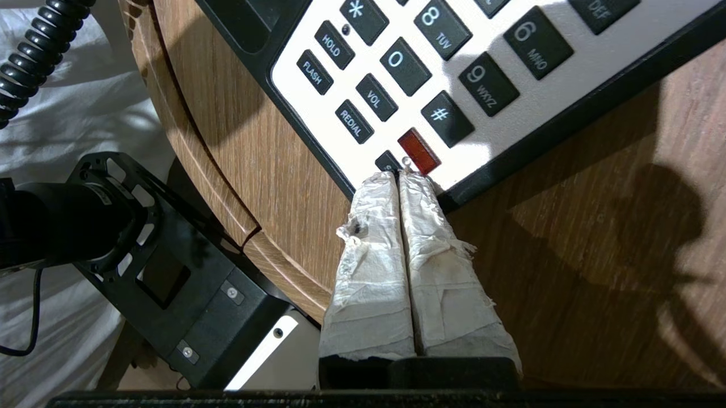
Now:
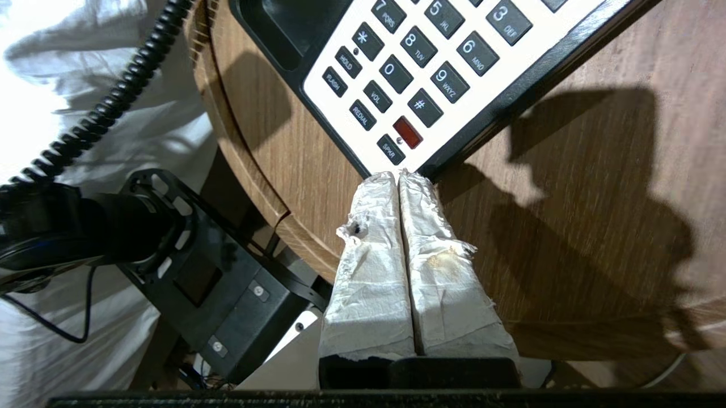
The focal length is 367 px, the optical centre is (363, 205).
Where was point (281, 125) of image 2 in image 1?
[246, 120]
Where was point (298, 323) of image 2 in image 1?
[277, 328]
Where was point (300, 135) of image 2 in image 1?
[271, 134]
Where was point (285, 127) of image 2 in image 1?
[251, 123]
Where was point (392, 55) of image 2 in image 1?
[401, 39]
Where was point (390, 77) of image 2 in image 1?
[396, 71]
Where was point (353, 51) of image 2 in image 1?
[341, 29]
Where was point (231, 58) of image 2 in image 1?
[179, 28]
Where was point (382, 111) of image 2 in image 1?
[383, 119]
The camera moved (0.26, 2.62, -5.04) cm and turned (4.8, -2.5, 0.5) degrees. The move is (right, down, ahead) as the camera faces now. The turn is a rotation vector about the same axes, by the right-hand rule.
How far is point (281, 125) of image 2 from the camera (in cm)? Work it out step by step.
In image 1: (246, 120)
Lens distortion: small
Corrected for the turn = (246, 120) rotated by (-4.8, 2.5, -0.5) degrees = (264, 154)
Parallax in y = 154 - 125 = 29 px
Pixels from centre = 154 - 205 = -51 px
Depth = (focal length * move down - pixels from centre * move ahead) / parallax = (367 * 2.62 - (-51) * (-5.04)) / 29 = (961.54 - 257.04) / 29 = 704.5 / 29 = 24.3 cm
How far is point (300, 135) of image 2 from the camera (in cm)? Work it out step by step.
In image 1: (271, 134)
Lens distortion: small
Corrected for the turn = (271, 134) rotated by (-4.8, 2.5, -0.5) degrees = (288, 167)
Parallax in y = 167 - 135 = 32 px
Pixels from centre = 167 - 205 = -38 px
Depth = (focal length * move down - pixels from centre * move ahead) / parallax = (367 * 2.62 - (-38) * (-5.04)) / 32 = (961.54 - 191.52) / 32 = 770.02 / 32 = 24.1 cm
